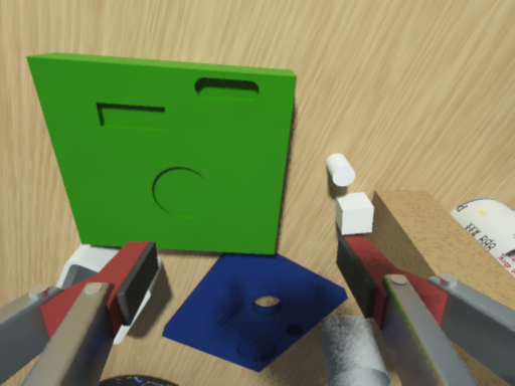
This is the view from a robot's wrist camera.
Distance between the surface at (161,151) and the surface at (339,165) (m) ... 0.144 metres
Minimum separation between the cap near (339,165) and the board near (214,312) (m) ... 0.109 metres
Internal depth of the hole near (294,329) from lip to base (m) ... 0.012 metres
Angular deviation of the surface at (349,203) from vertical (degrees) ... 0°
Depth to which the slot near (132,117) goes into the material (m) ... 0.005 metres
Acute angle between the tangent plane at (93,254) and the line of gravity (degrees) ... 0°
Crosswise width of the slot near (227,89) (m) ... 0.014 metres
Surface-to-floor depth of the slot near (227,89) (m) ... 0.007 metres
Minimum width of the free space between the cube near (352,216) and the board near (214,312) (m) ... 0.071 metres
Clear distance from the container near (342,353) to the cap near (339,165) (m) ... 0.205 metres
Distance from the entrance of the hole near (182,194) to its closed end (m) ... 0.003 metres
